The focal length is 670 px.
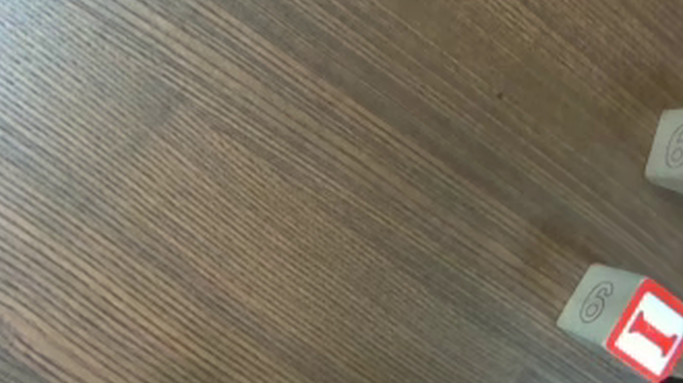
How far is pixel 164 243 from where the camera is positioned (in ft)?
0.747

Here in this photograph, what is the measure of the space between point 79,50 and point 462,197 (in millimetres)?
145

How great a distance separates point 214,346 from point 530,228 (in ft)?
0.416

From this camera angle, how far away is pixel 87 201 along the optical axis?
221 mm

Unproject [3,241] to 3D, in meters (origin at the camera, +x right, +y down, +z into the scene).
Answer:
(-0.110, 0.016, 0.215)

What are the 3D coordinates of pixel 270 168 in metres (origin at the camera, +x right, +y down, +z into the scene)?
(-0.025, -0.008, 0.236)

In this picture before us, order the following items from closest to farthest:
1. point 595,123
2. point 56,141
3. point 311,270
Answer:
1. point 56,141
2. point 311,270
3. point 595,123

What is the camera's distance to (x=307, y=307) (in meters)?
0.241

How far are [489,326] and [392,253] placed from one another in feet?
0.160

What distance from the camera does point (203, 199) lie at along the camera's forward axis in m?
0.230

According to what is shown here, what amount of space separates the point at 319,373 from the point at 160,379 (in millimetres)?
56

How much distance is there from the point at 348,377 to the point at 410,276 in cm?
4.3

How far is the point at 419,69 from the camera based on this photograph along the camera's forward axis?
0.247 meters

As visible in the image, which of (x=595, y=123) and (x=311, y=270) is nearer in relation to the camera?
(x=311, y=270)

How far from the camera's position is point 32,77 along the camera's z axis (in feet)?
0.706

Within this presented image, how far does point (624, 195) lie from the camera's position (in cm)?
27.1

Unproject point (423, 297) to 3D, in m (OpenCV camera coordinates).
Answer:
(0.030, 0.039, 0.252)

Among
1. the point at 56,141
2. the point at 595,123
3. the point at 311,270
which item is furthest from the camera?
the point at 595,123

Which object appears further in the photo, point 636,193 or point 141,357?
point 636,193

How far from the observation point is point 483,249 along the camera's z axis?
0.257m

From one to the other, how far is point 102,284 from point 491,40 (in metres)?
0.165

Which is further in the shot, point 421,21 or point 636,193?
point 636,193

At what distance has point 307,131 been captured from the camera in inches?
9.37
